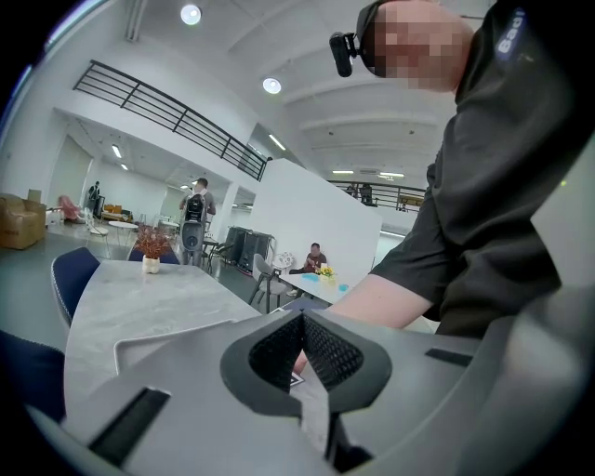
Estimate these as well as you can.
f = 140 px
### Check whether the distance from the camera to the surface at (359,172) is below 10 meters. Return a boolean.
true

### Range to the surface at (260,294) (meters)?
Estimated at 2.19 meters.

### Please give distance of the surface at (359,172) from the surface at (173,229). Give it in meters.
Roughly 8.36 meters.

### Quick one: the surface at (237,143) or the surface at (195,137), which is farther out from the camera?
The surface at (237,143) is the farther one.

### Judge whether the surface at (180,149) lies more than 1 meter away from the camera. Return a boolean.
true

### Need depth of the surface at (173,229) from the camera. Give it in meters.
Close to 3.93 meters.

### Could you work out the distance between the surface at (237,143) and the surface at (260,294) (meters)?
4.30 meters or so.

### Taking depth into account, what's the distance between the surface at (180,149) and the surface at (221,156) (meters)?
Roughly 1.13 meters in a straight line.

